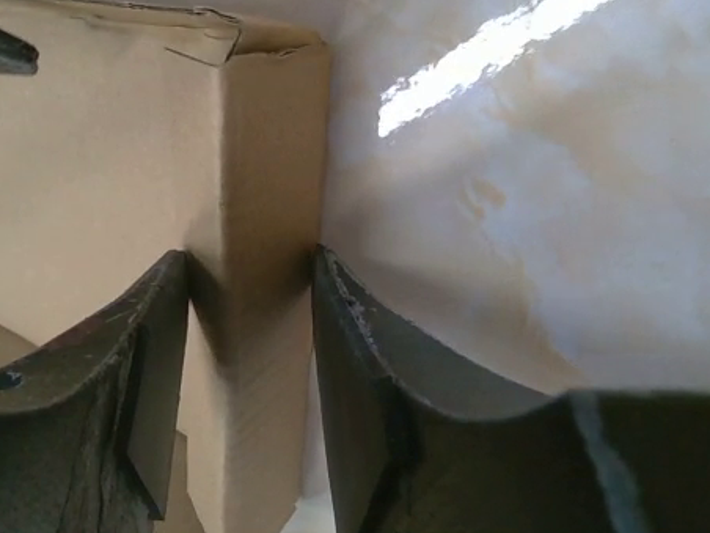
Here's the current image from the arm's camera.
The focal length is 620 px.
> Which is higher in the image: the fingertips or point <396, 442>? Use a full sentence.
The fingertips are higher in the image.
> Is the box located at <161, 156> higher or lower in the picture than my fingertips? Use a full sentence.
The box located at <161, 156> is higher in the picture.
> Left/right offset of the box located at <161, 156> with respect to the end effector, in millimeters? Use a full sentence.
To be in line with the box located at <161, 156>, the fingertips should slide 26 millimeters left.
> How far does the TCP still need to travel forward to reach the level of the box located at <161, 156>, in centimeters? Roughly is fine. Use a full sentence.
For the fingertips to be even with the box located at <161, 156>, the arm must advance 3 centimeters.
